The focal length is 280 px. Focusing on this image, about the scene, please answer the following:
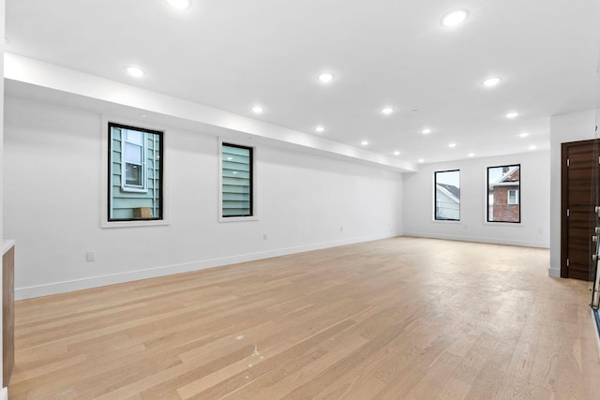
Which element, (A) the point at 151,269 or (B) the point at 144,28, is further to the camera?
(A) the point at 151,269

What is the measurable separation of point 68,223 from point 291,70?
3.45 metres

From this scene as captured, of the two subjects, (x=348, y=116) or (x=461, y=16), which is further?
(x=348, y=116)

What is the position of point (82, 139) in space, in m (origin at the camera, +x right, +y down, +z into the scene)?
(-2.93, -0.82, 3.74)

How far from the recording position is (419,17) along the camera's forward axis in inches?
87.7

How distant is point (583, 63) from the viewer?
2902 mm

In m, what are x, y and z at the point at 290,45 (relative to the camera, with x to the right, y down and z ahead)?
(-0.09, -1.49, 2.67)

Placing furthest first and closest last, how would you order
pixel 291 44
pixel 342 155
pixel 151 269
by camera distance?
pixel 342 155 > pixel 151 269 > pixel 291 44

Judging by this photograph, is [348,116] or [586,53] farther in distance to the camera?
[348,116]

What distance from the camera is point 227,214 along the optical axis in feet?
17.5

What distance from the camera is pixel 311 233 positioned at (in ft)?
22.3

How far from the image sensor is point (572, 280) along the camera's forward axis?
13.6 ft

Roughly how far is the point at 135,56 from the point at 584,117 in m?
6.26

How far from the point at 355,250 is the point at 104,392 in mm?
5730

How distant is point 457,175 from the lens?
9047 mm

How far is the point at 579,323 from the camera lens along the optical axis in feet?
8.60

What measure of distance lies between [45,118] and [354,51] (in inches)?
151

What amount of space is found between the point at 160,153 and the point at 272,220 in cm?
251

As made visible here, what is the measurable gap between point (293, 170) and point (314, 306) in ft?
12.7

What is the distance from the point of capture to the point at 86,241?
3.74m

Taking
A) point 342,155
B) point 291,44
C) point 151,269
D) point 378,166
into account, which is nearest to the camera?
point 291,44

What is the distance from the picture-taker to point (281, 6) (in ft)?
7.04

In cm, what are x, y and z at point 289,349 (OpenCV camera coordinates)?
(-8, 116, 213)
